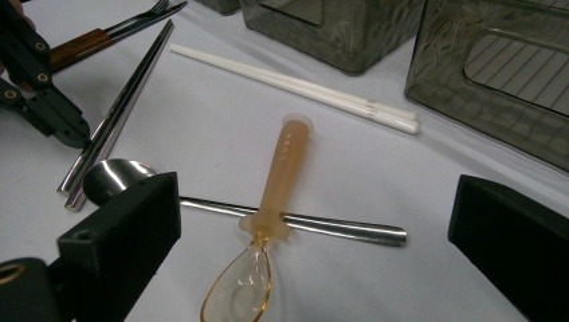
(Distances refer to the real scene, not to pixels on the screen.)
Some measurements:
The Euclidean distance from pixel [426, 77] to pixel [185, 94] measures 18.3 cm.
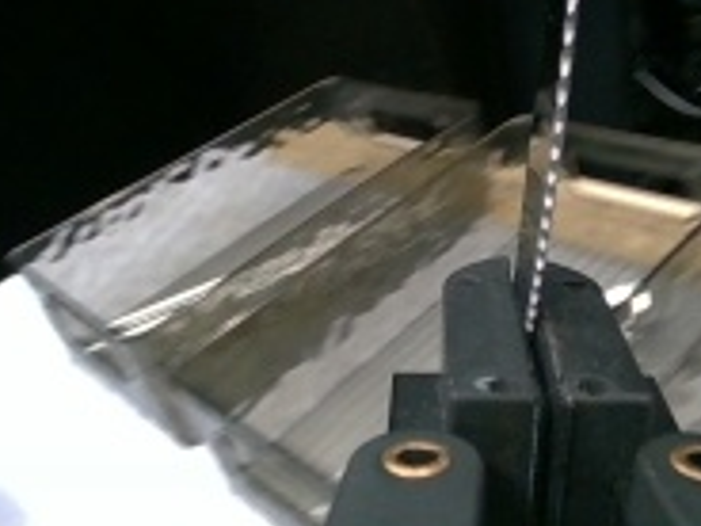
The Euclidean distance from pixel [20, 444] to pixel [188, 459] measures 11.3 cm.
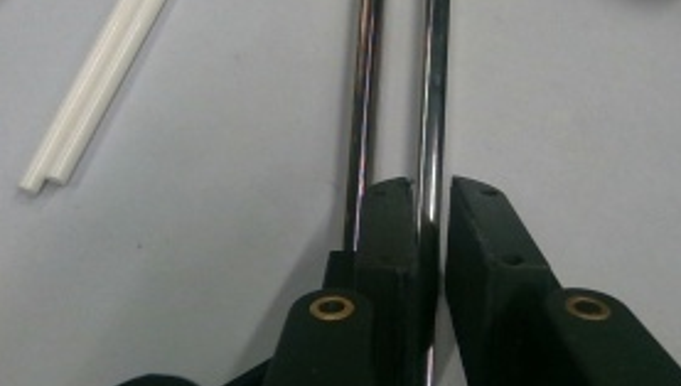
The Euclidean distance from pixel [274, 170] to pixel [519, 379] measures 6.9 cm.
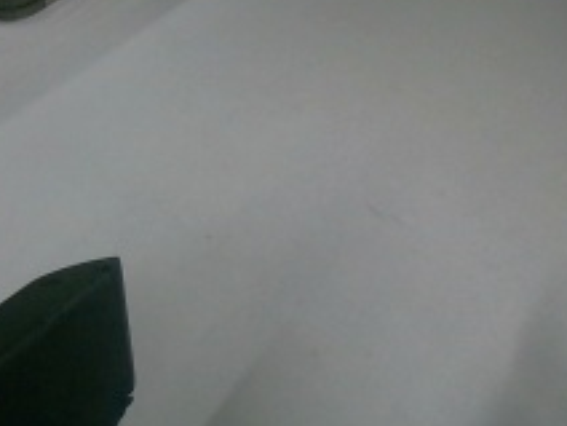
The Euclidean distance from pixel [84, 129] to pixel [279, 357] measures 8.5 cm.
